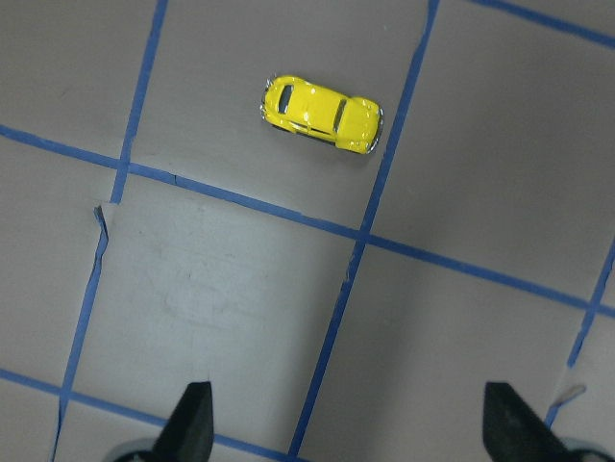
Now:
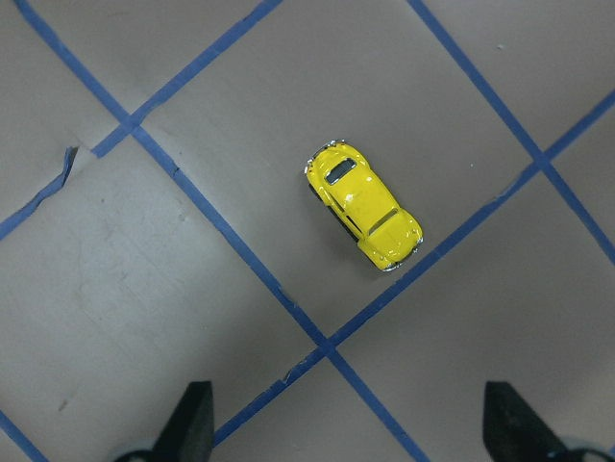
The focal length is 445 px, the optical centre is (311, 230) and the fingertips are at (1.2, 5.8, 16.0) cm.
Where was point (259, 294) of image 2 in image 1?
[290, 229]
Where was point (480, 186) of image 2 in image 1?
[402, 39]
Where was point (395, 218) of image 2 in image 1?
[348, 107]
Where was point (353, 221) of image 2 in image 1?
[319, 130]
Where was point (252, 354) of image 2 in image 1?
[312, 275]
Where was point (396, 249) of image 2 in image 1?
[366, 130]
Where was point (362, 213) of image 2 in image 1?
[320, 119]
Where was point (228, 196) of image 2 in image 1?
[222, 173]
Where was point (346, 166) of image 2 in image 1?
[287, 92]
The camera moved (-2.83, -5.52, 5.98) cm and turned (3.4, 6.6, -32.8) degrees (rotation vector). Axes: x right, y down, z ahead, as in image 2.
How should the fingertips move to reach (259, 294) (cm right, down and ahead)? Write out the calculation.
In image 1: (290, 229)
Lens distortion: small
With the camera's turn undone = (290, 229) rotated by (-3.4, -6.6, 32.8) degrees = (237, 228)
Disparity in y = 228 - 294 = -66 px
Pixels from centre = 228 - 230 = -2 px
Depth = (focal length * move down - pixels from centre * move ahead) / disparity = (445 * (-5.52) - (-2) * 5.98) / (-66) = (-2456.4 - (-11.96)) / (-66) = -2444.44 / (-66) = 37.0 cm
Right of the camera = (x - centre x) * depth / focal length = (259 - 311) * 37.0 / 445 = -4.3 cm
Down from the camera = (y - centre y) * depth / focal length = (294 - 230) * 37.0 / 445 = 5.3 cm
Offset = (right, down, depth) - fingertips = (-4.3, 5.3, 37.0) - (1.2, 5.8, 16.0) = (-5.5, -0.5, 21.0) cm
Would closing now pinch that exact spot? no
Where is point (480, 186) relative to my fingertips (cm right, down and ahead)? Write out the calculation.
In image 1: (402, 39)
Lens distortion: small
With the camera's turn undone = (402, 39) rotated by (-3.4, -6.6, 32.8) degrees = (428, 134)
Disparity in x = 428 - 480 = -52 px
Pixels from centre = 428 - 311 = 117 px
Depth = (focal length * move right - pixels from centre * move ahead) / disparity = (445 * (-2.83) - 117 * 5.98) / (-52) = (-1259.35 - 699.66) / (-52) = -1959.01 / (-52) = 37.7 cm
Right of the camera = (x - centre x) * depth / focal length = (480 - 311) * 37.7 / 445 = 14.3 cm
Down from the camera = (y - centre y) * depth / focal length = (186 - 230) * 37.7 / 445 = -3.7 cm
Offset = (right, down, depth) - fingertips = (14.3, -3.7, 37.7) - (1.2, 5.8, 16.0) = (13.1, -9.5, 21.7) cm
Would closing now pinch that exact spot? no
